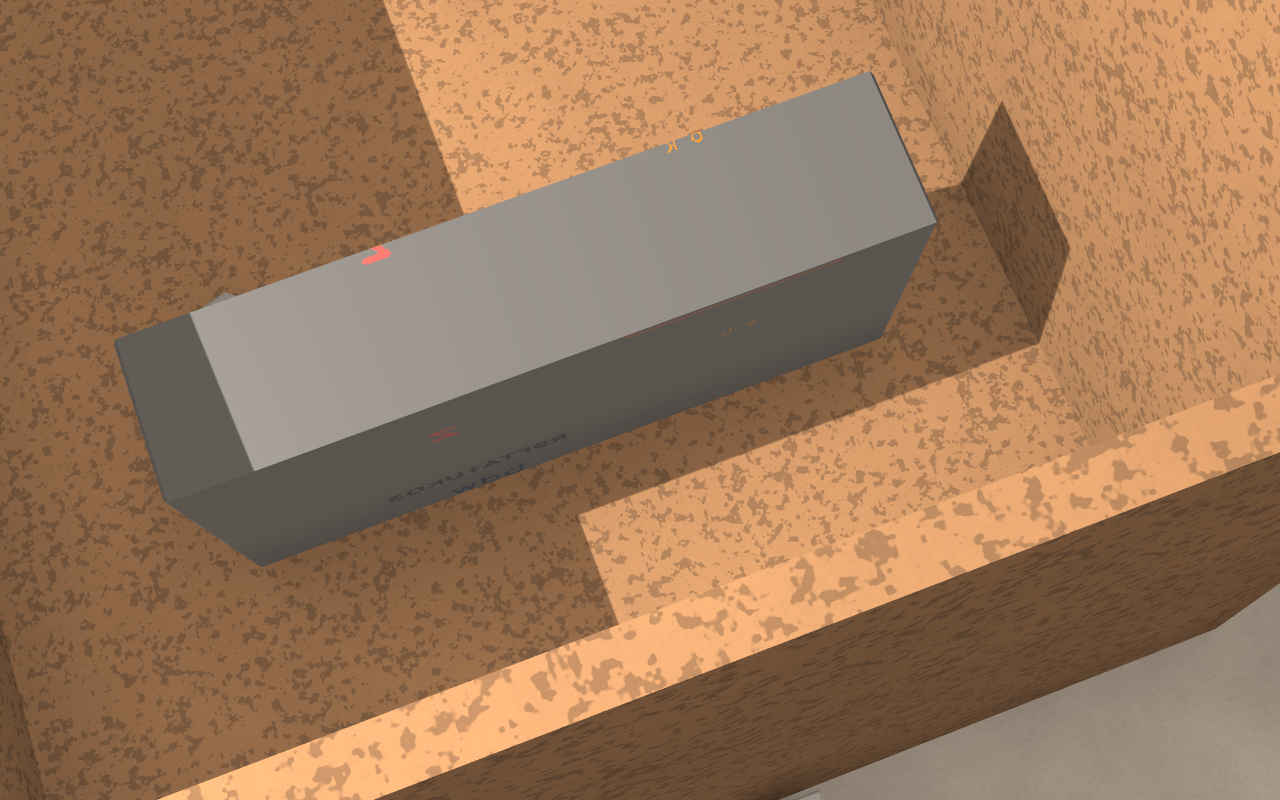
Give me the depth of pixel (227, 613). Give it in millimetres. Roughly is fine. Return JSON.

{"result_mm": 444}

Give me the depth of pixel (210, 549). Give it in millimetres. Roughly is fine. Return JSON.

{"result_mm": 450}

Give me the depth of the box located at (532, 325). Give it in millimetres. Roughly is fine. Return JSON.

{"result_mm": 368}

Give me the depth of pixel (1053, 597). Give it in millimetres. Roughly is fine. Return JSON.

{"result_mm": 272}

